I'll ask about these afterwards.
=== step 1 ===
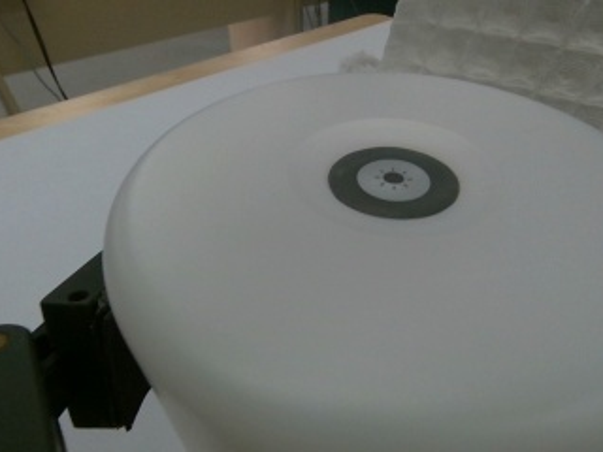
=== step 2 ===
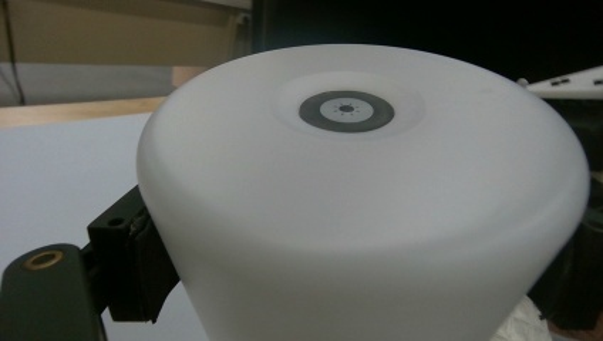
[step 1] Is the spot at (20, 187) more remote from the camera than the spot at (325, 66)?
no
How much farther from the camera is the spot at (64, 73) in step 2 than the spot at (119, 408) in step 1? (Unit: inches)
52.6 in
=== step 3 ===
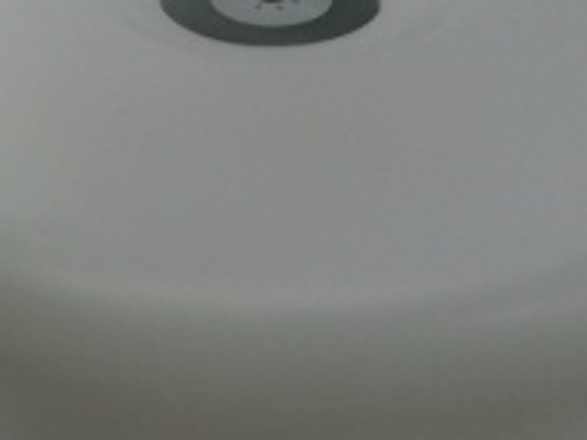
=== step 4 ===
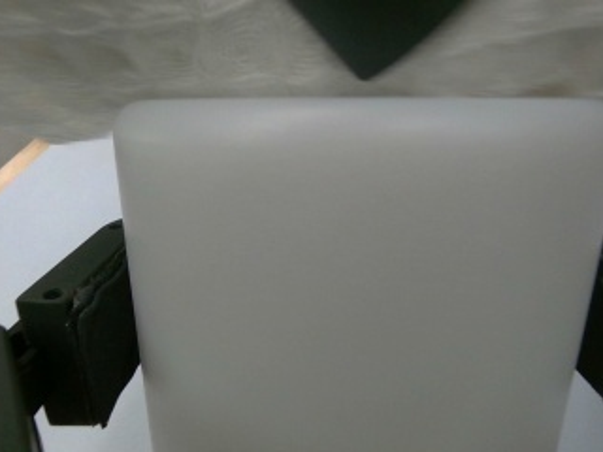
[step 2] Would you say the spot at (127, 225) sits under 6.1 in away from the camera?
yes
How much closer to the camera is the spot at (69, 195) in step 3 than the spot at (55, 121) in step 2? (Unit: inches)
11.1 in
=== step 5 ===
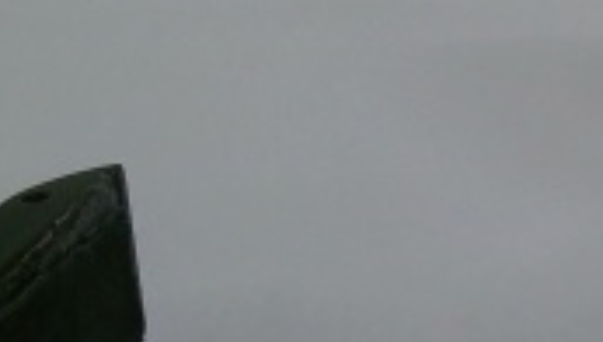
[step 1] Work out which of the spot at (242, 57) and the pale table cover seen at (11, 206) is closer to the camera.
the pale table cover seen at (11, 206)
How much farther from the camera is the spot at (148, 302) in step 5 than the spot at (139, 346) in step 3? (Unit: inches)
5.2 in
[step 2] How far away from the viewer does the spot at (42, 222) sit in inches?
8.3 in
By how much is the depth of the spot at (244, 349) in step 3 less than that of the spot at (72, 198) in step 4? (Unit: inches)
10.1 in
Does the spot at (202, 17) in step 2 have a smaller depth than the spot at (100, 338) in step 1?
no
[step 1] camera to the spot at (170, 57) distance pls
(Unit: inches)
68.6 in
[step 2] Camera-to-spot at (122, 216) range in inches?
3.0 in
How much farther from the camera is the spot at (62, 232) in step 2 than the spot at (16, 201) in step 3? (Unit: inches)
6.2 in
